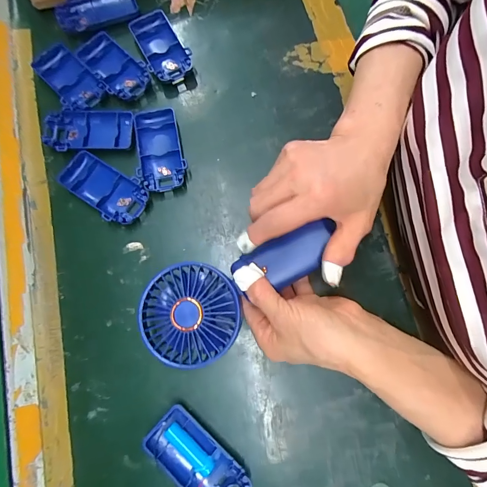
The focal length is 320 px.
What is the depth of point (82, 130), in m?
0.34
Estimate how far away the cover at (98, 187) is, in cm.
33.7
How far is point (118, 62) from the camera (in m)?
0.36
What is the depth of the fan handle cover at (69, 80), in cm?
36.4
